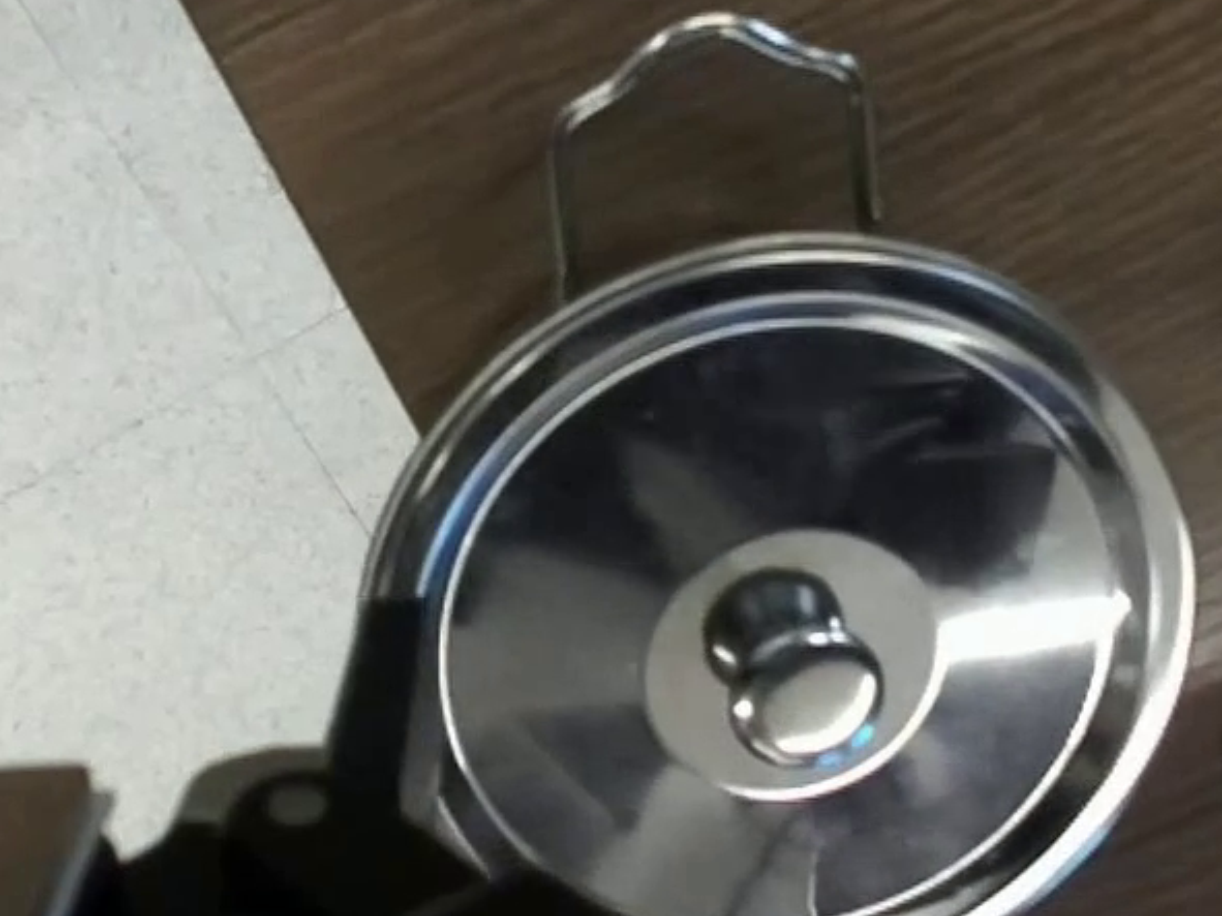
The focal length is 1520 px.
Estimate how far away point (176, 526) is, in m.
0.90
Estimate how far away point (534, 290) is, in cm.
19.3
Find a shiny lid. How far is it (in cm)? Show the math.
Pixel: (784, 530)
Edges: (443, 420), (1136, 772)
Apparent size = √((1136 - 443)² + (772 - 420)²) = 777 px
Physical size ≈ 9.3 cm
Distance = focal length · physical size / apparent size = 1520 · 9.3 / 777 = 18.2 cm
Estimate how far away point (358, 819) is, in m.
0.11
